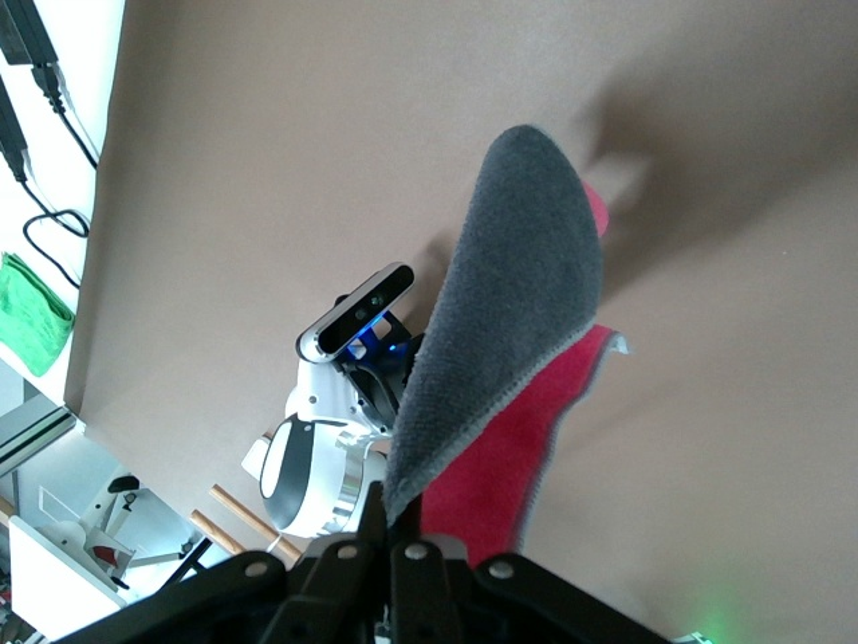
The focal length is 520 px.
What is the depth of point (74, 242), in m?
0.747
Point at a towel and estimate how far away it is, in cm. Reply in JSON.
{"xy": [523, 285], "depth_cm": 17.0}
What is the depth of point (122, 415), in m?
0.979
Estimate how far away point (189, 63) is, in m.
0.505
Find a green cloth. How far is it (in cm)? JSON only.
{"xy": [36, 321], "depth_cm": 90.6}
